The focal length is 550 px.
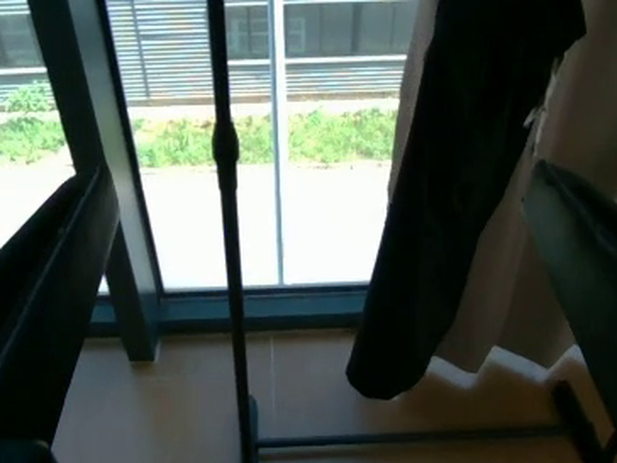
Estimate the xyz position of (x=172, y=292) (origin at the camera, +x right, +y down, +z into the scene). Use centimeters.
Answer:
(-38.0, 16.8, 153.0)

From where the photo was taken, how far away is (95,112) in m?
0.978

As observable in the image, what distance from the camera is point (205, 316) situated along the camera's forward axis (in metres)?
1.475

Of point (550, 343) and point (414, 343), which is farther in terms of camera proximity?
point (550, 343)

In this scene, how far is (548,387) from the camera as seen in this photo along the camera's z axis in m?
1.375

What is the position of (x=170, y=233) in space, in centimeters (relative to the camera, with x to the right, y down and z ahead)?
(-35.8, 0.3, 141.5)

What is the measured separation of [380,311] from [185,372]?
35.43 inches

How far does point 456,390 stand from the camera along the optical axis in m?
1.362

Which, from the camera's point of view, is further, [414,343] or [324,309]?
[324,309]

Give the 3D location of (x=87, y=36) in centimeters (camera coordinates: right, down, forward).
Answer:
(-38.5, -34.0, 92.8)

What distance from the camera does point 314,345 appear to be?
1.462 m

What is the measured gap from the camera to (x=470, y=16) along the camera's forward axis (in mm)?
503

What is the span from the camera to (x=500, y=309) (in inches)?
49.65

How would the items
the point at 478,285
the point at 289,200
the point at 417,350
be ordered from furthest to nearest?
the point at 289,200 → the point at 478,285 → the point at 417,350

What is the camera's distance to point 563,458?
1.233 metres

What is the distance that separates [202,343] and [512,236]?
2.683 ft

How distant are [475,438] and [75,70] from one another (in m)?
1.117

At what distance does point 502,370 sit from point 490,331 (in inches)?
7.32

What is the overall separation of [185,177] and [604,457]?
1103 mm

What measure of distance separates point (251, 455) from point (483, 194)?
74.7 cm

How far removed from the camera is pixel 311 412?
1302 mm

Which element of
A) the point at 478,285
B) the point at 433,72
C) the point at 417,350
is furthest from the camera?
the point at 478,285

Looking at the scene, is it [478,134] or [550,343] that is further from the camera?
[550,343]
